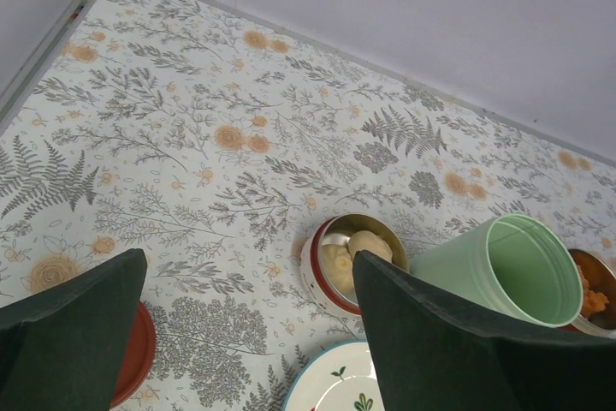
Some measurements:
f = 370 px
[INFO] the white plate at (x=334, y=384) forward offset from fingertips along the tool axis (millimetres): 24
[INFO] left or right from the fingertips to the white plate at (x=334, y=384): right
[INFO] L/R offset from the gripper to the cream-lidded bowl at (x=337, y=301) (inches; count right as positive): 3.4
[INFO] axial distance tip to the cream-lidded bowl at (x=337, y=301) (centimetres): 9.0
